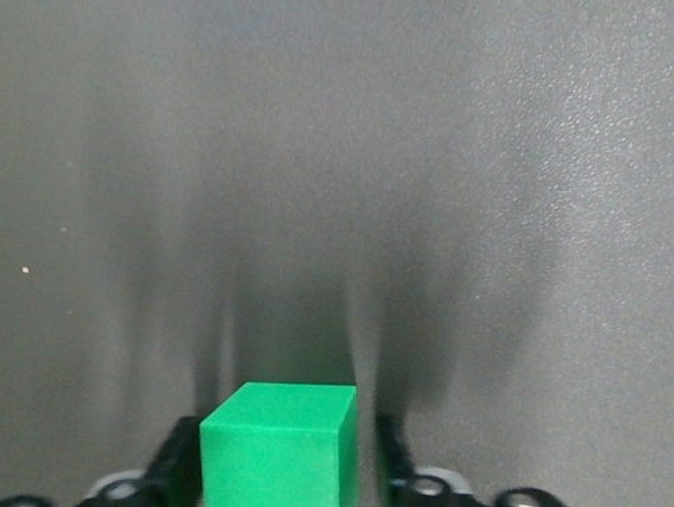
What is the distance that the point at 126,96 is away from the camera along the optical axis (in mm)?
160

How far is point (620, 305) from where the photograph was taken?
0.14 meters

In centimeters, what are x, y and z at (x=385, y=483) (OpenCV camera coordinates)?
(1.2, 5.6, 12.6)

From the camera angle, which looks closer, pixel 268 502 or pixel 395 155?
pixel 268 502

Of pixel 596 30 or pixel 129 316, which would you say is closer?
pixel 596 30

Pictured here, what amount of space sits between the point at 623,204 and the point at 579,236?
0.53 inches

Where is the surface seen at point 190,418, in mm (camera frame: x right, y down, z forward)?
(-45, 51, 159)

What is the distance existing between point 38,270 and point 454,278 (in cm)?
13.2

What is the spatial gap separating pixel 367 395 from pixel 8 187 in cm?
13.3

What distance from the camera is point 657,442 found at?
0.459ft

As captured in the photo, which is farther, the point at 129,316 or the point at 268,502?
the point at 129,316

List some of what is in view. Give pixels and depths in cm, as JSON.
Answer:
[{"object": "green cube", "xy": [278, 479], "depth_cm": 12.0}]

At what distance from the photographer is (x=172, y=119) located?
0.16 meters

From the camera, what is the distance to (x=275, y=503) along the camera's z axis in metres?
0.12

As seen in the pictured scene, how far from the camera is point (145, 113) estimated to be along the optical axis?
15.9cm

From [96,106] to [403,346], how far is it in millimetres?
119

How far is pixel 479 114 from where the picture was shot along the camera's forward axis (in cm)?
14.3

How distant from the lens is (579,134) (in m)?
0.14
